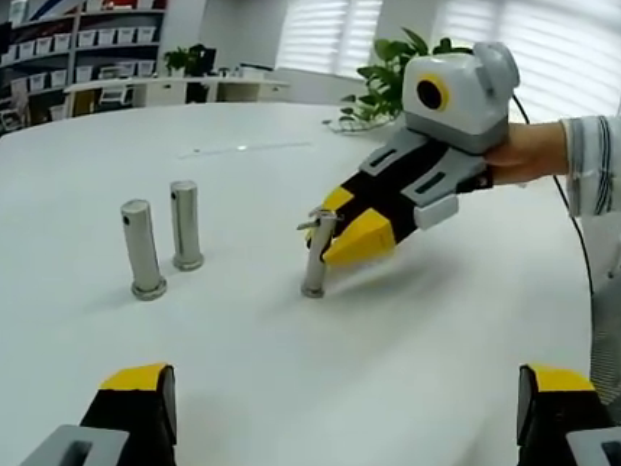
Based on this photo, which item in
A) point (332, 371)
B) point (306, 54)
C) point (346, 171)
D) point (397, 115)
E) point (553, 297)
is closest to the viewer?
point (332, 371)

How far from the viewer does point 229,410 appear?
133mm

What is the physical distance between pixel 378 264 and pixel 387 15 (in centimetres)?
325.0

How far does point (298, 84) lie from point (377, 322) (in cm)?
398.9

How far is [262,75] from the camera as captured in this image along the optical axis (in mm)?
3644

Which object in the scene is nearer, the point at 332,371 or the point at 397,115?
the point at 332,371

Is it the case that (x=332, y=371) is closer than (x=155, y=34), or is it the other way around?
(x=332, y=371)

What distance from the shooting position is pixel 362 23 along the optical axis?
9.133 ft

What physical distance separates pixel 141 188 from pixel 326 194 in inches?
9.30

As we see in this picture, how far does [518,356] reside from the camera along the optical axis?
18.2 centimetres

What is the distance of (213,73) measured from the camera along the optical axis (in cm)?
330.4

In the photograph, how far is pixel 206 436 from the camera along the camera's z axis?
0.117m

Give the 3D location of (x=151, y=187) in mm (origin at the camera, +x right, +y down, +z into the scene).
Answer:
(-197, -56, 340)

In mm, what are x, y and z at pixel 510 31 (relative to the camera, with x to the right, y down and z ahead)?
(1558, -1665, 1694)

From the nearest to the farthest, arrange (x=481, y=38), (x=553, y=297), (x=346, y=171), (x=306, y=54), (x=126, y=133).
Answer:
(x=553, y=297)
(x=346, y=171)
(x=126, y=133)
(x=481, y=38)
(x=306, y=54)

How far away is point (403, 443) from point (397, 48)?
0.961 metres

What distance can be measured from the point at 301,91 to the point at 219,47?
236.1cm

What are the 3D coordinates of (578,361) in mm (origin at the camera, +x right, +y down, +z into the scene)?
(230, 113, 174)

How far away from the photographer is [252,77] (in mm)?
3411

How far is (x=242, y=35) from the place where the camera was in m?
4.434

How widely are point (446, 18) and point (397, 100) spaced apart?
2.237 m

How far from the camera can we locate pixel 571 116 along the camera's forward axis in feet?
5.077

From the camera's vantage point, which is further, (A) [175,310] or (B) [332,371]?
(A) [175,310]
